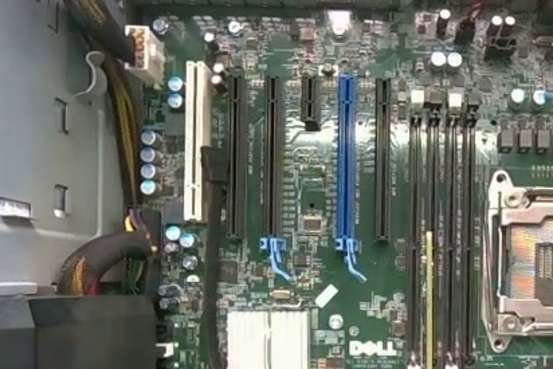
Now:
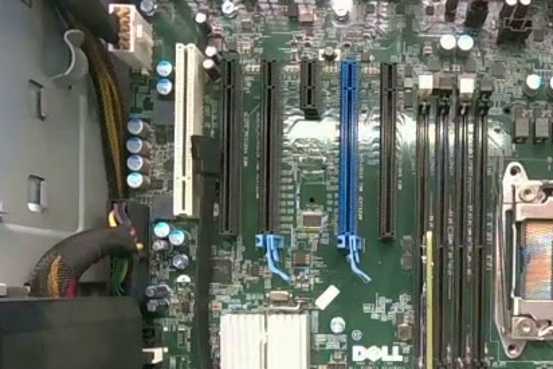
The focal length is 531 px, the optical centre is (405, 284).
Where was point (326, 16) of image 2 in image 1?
[325, 35]
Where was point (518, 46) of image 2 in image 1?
[504, 62]
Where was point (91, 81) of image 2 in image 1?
[109, 96]
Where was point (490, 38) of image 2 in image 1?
[478, 55]
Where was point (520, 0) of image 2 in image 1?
[505, 20]
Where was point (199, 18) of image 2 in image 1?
[207, 37]
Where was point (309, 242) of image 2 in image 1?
[309, 244]
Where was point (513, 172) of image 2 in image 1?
[499, 179]
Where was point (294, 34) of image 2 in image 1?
[296, 51]
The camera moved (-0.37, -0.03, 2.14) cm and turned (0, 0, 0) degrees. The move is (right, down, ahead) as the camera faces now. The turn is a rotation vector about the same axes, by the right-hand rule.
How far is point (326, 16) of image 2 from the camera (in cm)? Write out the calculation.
Same point in image 1: (325, 35)
Lens distortion: small
Without the rotation = (325, 35) rotated by (0, 0, 0) degrees = (325, 35)
Parallax in y = 35 − 16 = 19 px
Pixels from centre = 35 − 284 = -249 px
Depth = (focal length × move down − pixels from centre × move ahead) / parallax = (531 × (-0.03) − (-249) × 2.14) / 19 = (-15.93 − (-532.86)) / 19 = 516.93 / 19 = 27.2 cm
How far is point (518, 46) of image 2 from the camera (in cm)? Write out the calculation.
Same point in image 1: (504, 62)
Lens distortion: small
Without the rotation = (504, 62) rotated by (0, 0, 0) degrees = (504, 62)
Parallax in y = 62 − 46 = 16 px
Pixels from centre = 62 − 284 = -222 px
Depth = (focal length × move down − pixels from centre × move ahead) / parallax = (531 × (-0.03) − (-222) × 2.14) / 16 = (-15.93 − (-475.08)) / 16 = 459.15 / 16 = 28.7 cm
